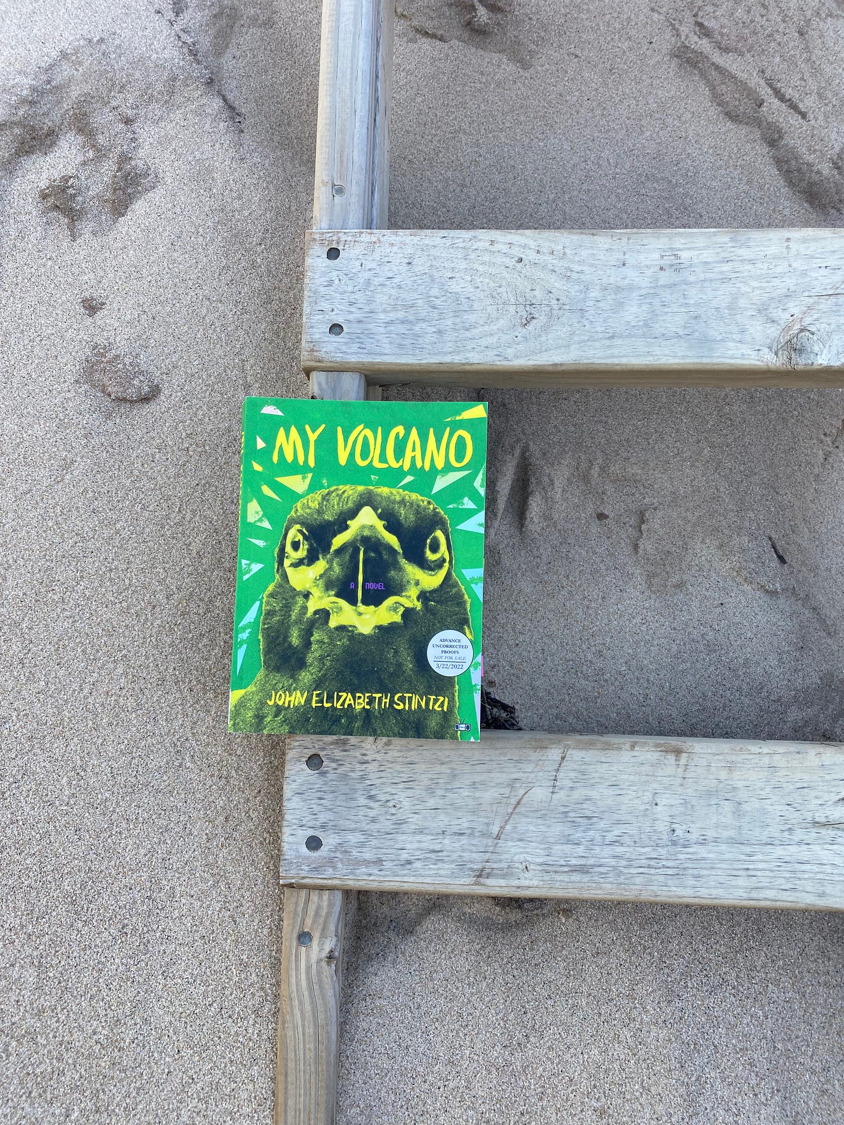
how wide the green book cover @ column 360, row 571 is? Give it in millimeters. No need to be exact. 148
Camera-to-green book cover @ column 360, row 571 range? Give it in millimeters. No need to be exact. 618
